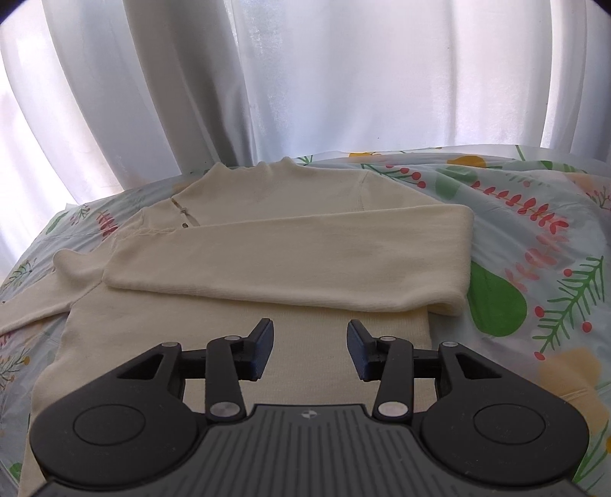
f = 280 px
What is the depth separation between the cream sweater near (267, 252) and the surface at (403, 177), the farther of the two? 0.057 m.
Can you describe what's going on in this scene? A cream long-sleeved garment lies partly folded on a surface covered with a plant-patterned sheet. A black two-jawed gripper reaches in from the bottom of the view, with its jaws open. Pale, sheer curtains hang behind, letting in soft light.
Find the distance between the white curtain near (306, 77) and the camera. 0.360 m.
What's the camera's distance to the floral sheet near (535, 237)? 0.217 m.
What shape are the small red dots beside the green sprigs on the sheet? They are round, like little berries.
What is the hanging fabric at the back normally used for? It looks like a curtain, which is normally used to cover a window and soften the light.
